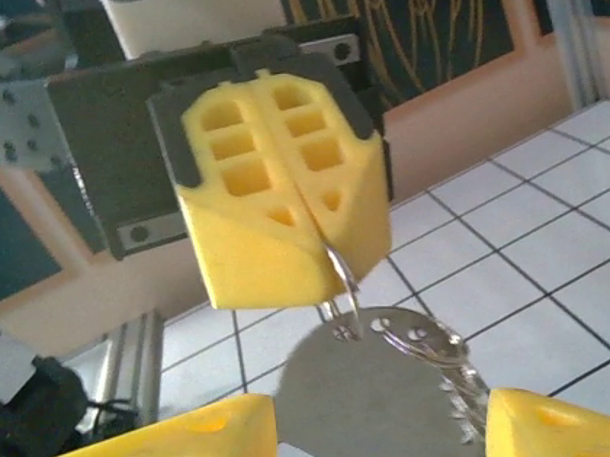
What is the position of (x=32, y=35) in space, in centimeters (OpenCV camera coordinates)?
(-13.1, -9.4, 29.0)

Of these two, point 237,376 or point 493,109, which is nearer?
point 237,376

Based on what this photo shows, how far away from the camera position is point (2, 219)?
0.76m

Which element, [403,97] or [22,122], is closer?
[22,122]

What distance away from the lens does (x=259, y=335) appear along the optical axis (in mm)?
673

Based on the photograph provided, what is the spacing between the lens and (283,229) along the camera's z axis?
0.12 m

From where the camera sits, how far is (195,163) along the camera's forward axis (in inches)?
5.43

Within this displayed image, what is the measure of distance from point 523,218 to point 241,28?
20.67 inches

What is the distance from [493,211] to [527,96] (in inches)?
10.34

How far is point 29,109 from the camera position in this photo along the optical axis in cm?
25.7

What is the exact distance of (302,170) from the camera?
13.5cm

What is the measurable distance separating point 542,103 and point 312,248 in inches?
32.50

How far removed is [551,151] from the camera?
731 millimetres

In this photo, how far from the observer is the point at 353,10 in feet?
2.44

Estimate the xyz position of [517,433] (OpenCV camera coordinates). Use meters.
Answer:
(0.028, 0.027, 0.073)

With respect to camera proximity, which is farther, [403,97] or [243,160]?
[403,97]

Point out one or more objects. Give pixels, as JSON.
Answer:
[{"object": "keyring", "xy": [410, 351]}]

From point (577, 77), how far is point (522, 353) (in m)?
0.54
